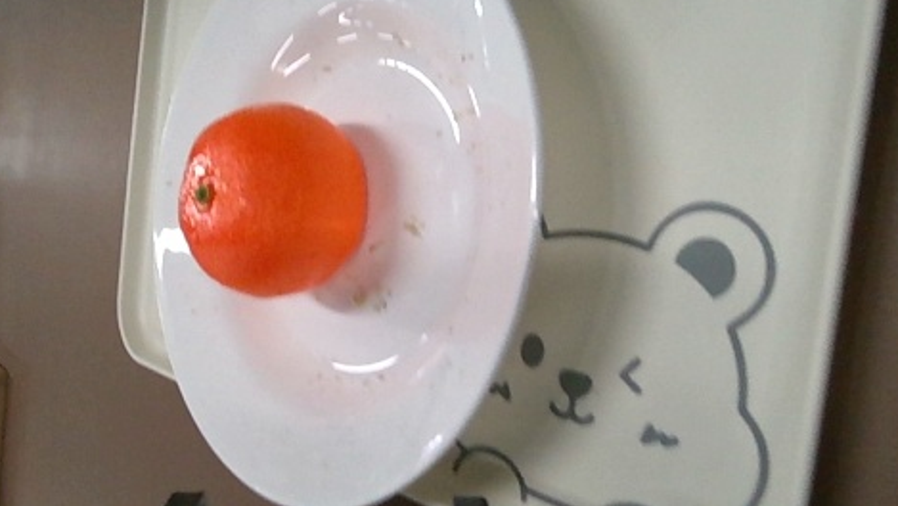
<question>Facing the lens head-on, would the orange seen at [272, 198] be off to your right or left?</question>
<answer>Right.</answer>
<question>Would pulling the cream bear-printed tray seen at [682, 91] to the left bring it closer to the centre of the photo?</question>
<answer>Yes.</answer>
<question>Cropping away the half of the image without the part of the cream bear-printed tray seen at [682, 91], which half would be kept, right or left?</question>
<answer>Right.</answer>
